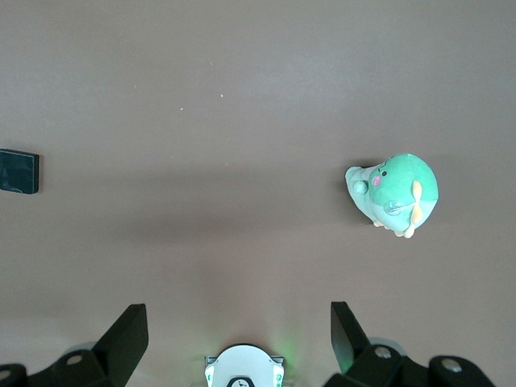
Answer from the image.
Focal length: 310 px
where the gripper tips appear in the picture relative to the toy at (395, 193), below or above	Below
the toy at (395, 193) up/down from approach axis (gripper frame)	2.7cm up
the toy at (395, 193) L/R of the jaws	Right
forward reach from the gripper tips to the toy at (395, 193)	30.8cm
